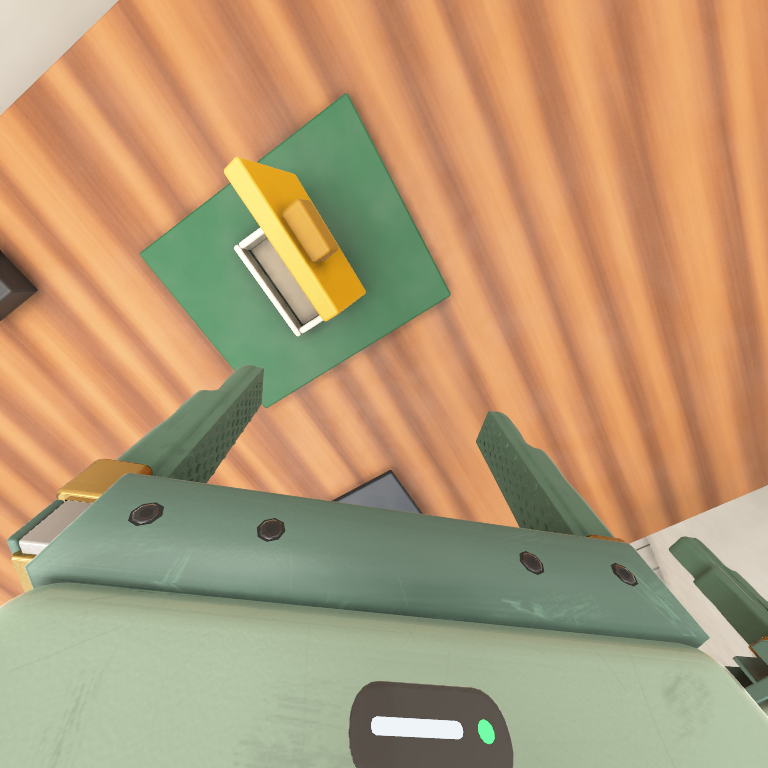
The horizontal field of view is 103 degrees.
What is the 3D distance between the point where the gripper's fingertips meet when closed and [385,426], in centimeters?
15.8

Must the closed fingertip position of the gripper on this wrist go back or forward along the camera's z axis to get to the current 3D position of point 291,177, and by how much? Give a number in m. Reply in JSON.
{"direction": "forward", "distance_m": 0.043}

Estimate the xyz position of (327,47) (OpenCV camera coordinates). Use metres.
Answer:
(-0.039, -0.231, 0.209)

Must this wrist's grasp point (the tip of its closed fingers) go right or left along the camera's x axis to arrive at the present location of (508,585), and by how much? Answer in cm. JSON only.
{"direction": "right", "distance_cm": 2.6}

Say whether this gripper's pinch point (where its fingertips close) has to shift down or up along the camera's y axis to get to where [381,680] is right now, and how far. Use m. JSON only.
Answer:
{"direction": "down", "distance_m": 0.026}

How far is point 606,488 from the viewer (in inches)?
13.29

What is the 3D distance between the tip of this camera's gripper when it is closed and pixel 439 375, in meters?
0.150

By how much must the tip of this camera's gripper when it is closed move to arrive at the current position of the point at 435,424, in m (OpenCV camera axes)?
(0.055, 0.029, 0.155)

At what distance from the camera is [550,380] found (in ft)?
0.964

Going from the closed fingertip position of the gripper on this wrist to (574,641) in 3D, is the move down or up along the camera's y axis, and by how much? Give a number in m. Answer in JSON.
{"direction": "down", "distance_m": 0.029}

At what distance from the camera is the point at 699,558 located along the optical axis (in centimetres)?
25.8

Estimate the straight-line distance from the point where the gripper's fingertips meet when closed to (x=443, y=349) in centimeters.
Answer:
14.8

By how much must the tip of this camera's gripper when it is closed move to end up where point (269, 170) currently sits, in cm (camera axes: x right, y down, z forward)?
(-6.2, -13.3, 2.1)

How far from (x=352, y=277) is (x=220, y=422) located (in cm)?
14.8

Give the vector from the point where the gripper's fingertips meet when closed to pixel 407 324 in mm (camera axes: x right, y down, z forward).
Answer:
(25, -65, 121)

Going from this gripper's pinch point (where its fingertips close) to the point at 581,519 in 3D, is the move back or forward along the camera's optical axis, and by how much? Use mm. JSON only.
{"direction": "back", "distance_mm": 59}

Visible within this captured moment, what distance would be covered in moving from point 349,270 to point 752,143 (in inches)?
12.73

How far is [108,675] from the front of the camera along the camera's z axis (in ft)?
0.110

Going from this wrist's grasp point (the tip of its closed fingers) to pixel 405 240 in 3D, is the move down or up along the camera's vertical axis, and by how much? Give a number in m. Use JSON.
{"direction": "up", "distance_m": 0.126}

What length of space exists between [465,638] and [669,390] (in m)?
0.372
